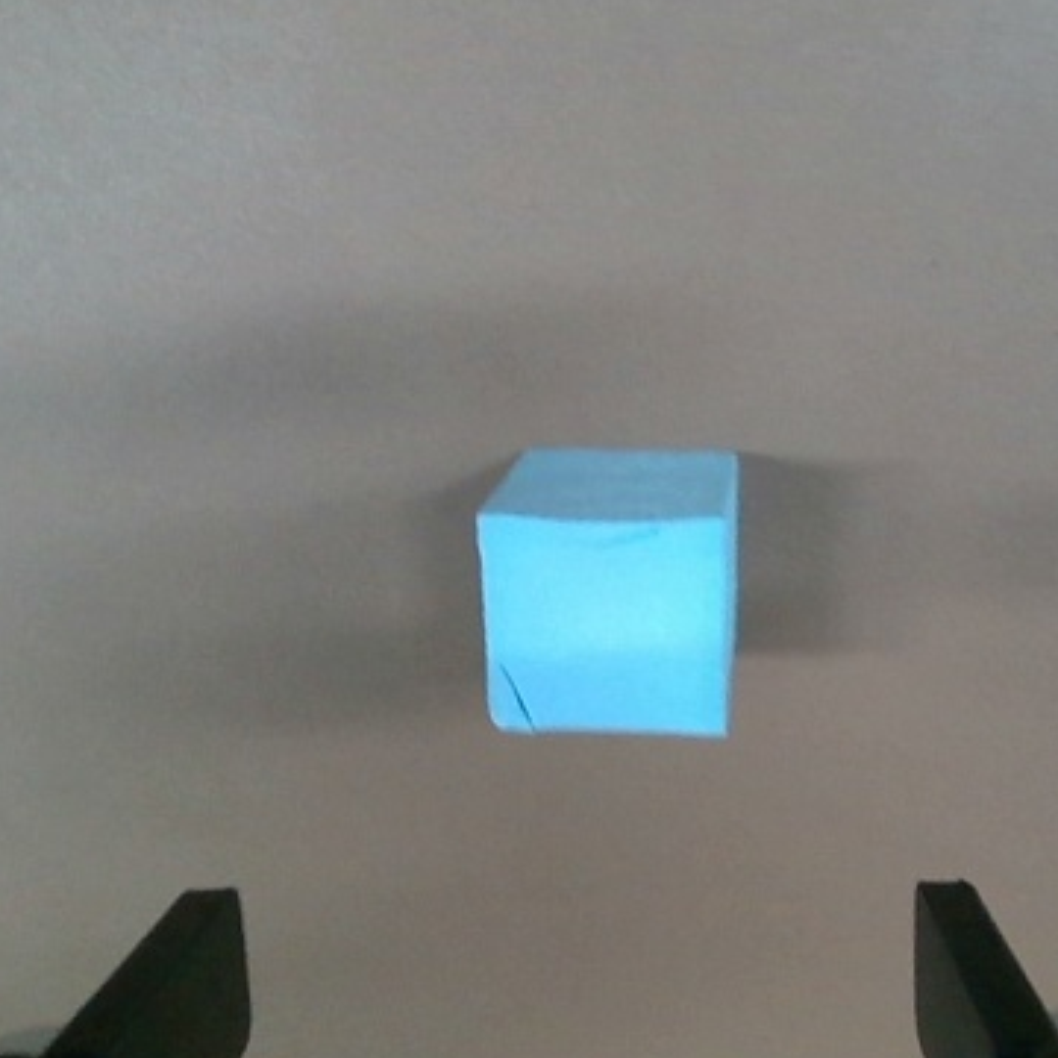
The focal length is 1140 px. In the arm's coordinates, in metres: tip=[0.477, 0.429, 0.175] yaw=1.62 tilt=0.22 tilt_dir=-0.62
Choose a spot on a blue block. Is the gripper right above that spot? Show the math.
Blue block: pixel (606, 545)
Spot straight below the gripper: (671, 605)
Offset right in the picture ≈ -0.015 m
Offset up in the picture ≈ 0.016 m
Picture right, in the arm's axes = (cos(yaw), sin(yaw)) = (cos(1.62), sin(1.62)) = (-0.049, 0.999)
Picture up, in the arm's axes = (-sin(yaw), cos(yaw)) = (-0.999, -0.049)
Move = offset right · picture right + offset up · picture up = -0.015 · (-0.049, 0.999) + 0.016 · (-0.999, -0.049) = (-0.015, -0.016) m
Goal = tip + move = (0.477, 0.429) + (-0.015, -0.016) = (0.462, 0.413) m
Distance to move = √((-0.015)² + (-0.016)²) = 0.022 m
Lined up (within 0.02 m)? 0.022 ≥ 0.02, so no
